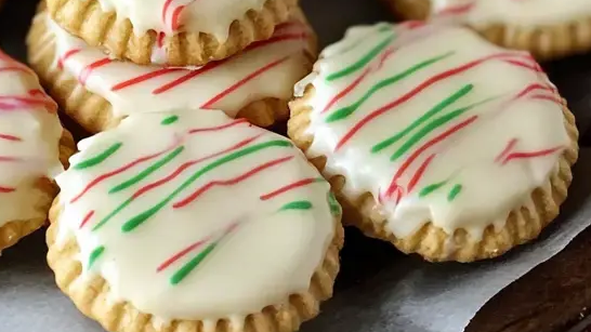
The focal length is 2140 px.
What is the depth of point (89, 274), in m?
0.46
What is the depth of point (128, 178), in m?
0.47
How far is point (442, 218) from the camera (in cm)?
46.6
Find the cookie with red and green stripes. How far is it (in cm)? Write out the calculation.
Position in the image: (194, 234)
Opposite edges: (50, 211), (336, 255)
Size in pixels = sqrt((336 - 50)**2 + (255 - 211)**2) = 289 px
Physical size ~ 6.2 cm
Distance from the camera = focal length * physical size / size in pixels = 2140 * 6.2 / 289 = 45.9 cm
